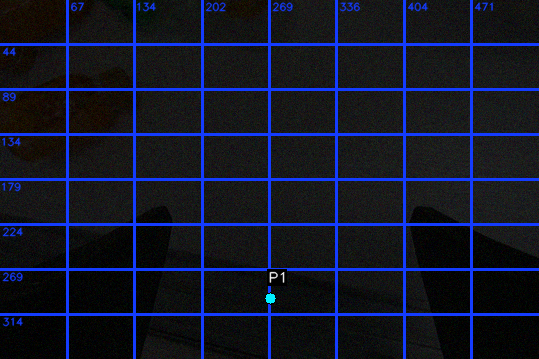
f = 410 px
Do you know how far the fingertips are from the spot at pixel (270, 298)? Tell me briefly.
Measured from the fingertips, the spot at pixel (270, 298) is 9.1 in away.
